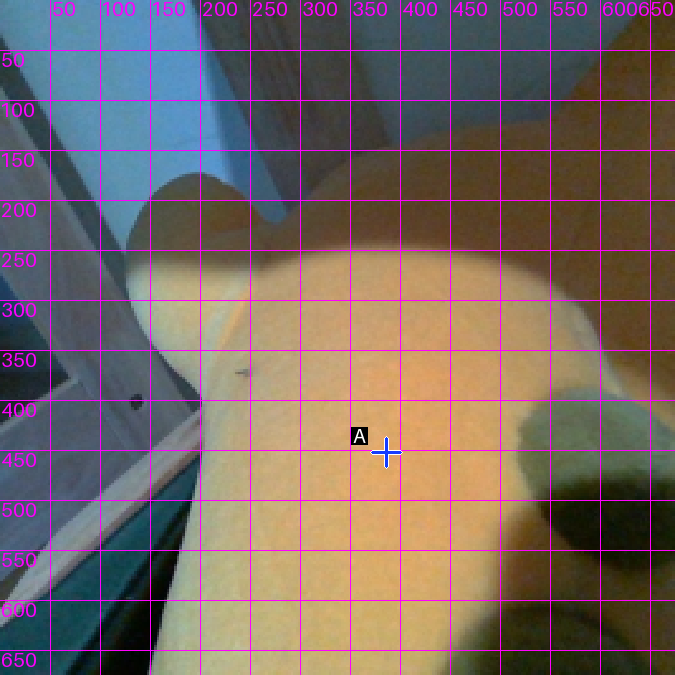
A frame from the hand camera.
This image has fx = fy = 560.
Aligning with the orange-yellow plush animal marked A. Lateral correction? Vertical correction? Lining the jaws up with the orange-yellow plush animal marked A requires a translation of 3 millimeters to the left and 30 millimeters up.
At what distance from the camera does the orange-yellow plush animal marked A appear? The range from the camera to the orange-yellow plush animal marked A is 60 millimeters.
